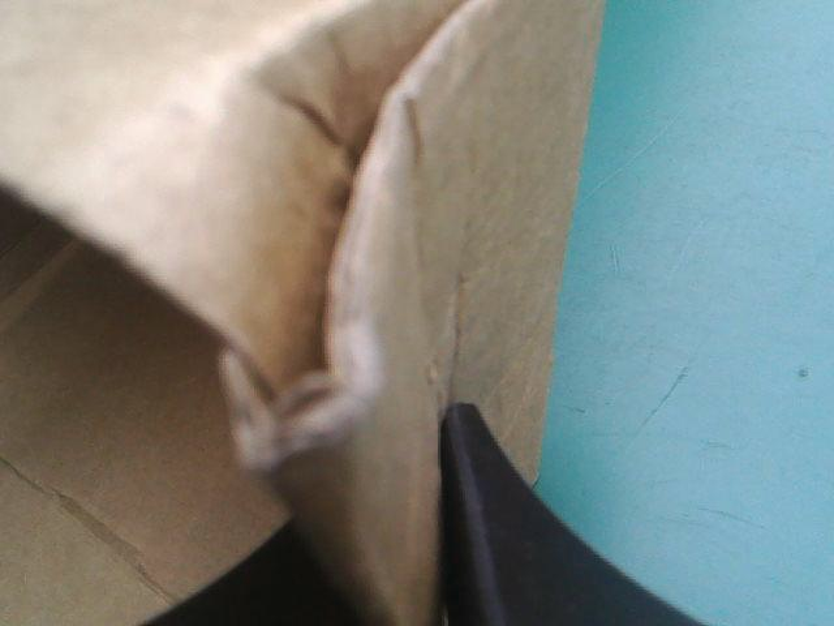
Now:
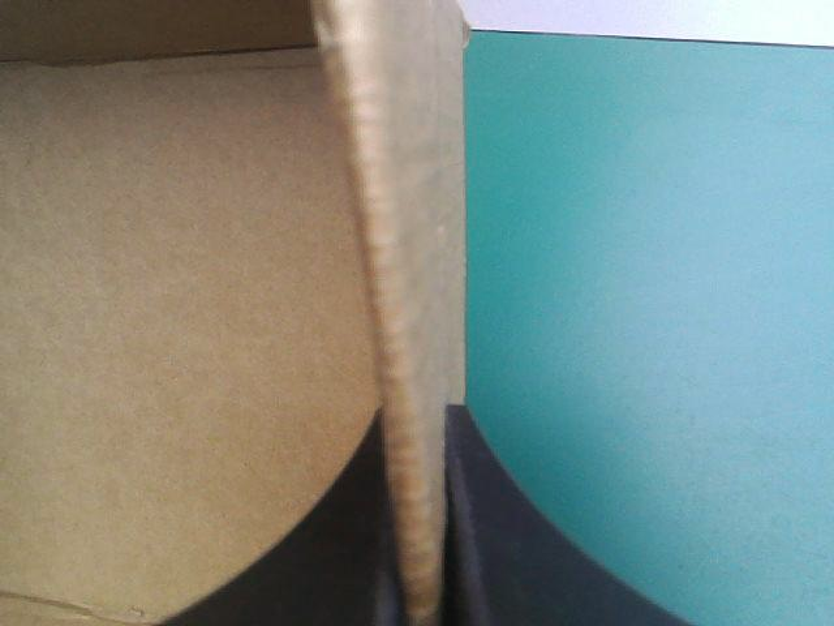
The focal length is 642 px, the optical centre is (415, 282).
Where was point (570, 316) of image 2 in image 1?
out of view
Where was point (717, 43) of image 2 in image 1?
out of view
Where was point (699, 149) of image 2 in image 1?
out of view
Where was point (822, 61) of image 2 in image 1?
out of view
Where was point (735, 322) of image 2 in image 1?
out of view
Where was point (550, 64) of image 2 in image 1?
out of view
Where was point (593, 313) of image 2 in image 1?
out of view
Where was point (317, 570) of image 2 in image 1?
on the gripper
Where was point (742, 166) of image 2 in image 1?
out of view
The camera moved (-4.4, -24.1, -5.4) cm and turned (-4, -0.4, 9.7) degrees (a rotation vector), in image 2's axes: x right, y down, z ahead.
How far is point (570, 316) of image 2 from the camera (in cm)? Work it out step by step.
In image 1: out of view, so can't triangulate
Depth ≈ 38.2 cm
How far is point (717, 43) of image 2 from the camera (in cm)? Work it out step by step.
In image 1: out of view, so can't triangulate
Depth ≈ 42.0 cm
